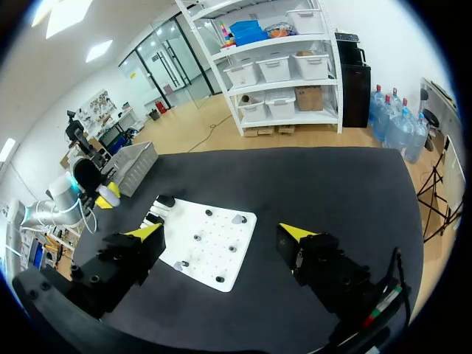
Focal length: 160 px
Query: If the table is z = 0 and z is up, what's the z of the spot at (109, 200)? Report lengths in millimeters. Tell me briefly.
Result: Relative to the table, the height of the spot at (109, 200) is 154 millimetres.
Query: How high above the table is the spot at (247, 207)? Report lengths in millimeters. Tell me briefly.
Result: Relative to the table, the height of the spot at (247, 207) is 0 millimetres.
